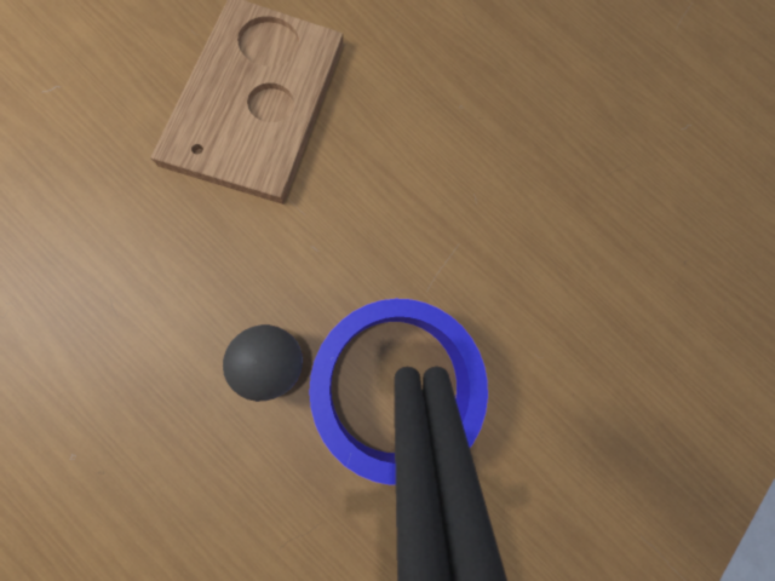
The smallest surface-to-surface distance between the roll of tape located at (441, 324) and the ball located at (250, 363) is 0.6 cm.
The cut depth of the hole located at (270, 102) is 0.5 cm.
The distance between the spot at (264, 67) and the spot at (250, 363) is 19.6 cm.
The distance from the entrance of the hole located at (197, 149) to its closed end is 0.5 cm.
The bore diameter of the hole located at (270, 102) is 3.0 cm.
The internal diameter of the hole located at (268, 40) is 4.1 cm.
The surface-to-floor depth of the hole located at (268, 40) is 0.5 cm.
